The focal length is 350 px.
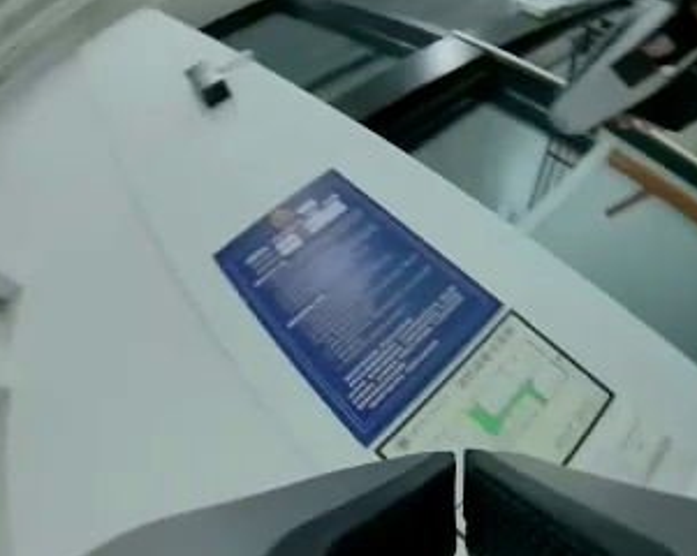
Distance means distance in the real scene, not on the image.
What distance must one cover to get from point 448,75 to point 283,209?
1038 millimetres

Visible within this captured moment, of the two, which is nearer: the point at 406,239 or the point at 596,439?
the point at 596,439

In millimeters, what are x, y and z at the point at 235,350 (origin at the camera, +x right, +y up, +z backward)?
(-190, -119, -594)

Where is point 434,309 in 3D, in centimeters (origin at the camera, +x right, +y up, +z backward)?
(13.2, -5.0, -53.8)

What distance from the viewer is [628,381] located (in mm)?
404

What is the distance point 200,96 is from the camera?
3.175ft

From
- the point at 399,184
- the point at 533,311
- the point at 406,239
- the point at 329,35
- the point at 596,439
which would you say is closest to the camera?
the point at 596,439

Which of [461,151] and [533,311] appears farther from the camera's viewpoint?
[461,151]

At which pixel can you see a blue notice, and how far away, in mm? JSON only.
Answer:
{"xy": [360, 300], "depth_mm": 577}

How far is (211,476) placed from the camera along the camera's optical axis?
50.9 cm

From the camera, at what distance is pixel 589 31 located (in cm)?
139.4

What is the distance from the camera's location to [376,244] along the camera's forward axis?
2.041ft

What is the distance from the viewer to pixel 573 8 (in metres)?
1.491

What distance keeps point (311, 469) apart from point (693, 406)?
59.7 cm

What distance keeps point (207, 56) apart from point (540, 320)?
4.640 feet

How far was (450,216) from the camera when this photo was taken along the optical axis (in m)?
0.621

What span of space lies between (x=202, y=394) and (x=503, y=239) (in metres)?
0.575

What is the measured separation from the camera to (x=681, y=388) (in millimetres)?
372
